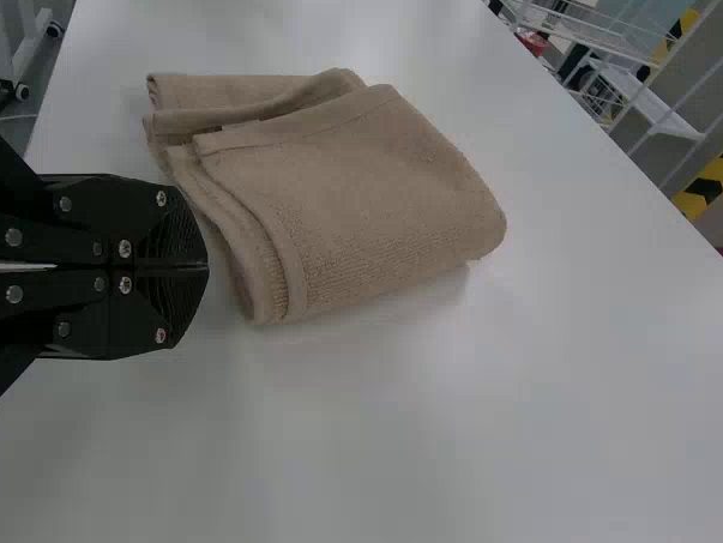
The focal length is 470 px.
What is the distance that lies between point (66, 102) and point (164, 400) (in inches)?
9.17

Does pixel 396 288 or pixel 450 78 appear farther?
pixel 450 78

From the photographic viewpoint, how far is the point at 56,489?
0.175m

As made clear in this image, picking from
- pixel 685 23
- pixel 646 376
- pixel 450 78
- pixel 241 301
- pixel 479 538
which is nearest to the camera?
pixel 479 538

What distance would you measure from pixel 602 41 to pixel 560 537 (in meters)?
2.184

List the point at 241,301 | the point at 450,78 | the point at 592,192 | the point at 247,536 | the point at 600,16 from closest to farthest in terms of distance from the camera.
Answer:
the point at 247,536 < the point at 241,301 < the point at 592,192 < the point at 450,78 < the point at 600,16

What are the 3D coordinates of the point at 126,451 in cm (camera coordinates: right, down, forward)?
(-9.5, 7.3, 19.1)

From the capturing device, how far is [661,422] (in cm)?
29.6

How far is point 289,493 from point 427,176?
21.4cm

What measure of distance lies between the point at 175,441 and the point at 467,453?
0.139 metres

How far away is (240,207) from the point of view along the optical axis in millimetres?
264

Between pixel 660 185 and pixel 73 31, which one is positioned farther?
pixel 660 185

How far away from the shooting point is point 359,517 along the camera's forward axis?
0.203 m

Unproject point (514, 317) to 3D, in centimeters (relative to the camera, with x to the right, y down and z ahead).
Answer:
(10.4, 3.1, 31.8)

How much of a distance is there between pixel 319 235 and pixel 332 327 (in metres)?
0.052

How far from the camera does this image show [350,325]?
0.271 metres

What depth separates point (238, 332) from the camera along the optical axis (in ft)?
0.801

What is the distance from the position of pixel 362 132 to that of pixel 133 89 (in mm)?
176

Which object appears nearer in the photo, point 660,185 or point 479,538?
point 479,538

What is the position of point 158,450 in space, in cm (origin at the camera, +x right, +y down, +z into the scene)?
(-8.3, 7.4, 19.5)

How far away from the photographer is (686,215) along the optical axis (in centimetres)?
210.3

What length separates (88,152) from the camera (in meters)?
0.292

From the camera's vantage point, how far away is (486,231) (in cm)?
30.9
